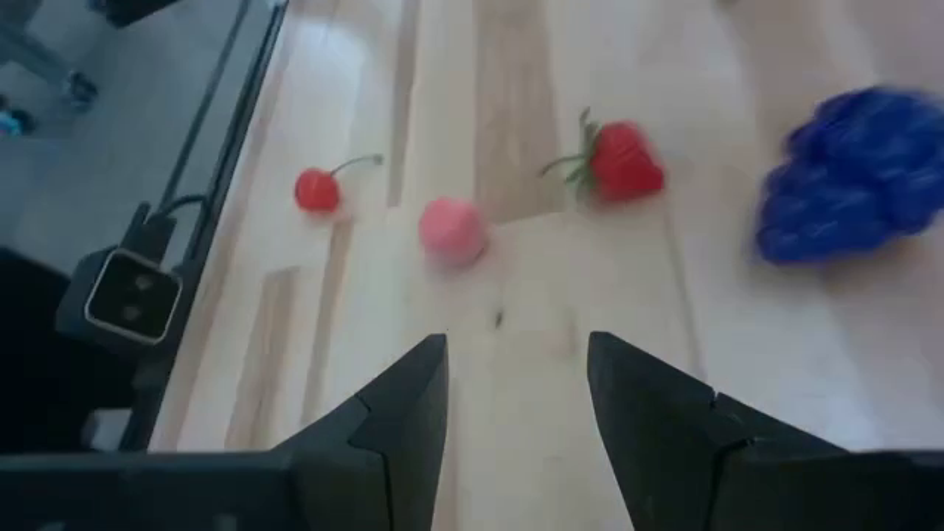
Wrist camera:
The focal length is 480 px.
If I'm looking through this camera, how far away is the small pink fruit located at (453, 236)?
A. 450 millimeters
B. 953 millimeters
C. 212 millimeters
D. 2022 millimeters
C
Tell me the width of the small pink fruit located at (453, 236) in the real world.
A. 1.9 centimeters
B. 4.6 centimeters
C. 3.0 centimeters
C
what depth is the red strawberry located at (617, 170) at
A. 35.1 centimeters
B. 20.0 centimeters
B
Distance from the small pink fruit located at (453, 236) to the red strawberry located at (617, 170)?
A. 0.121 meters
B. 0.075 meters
B
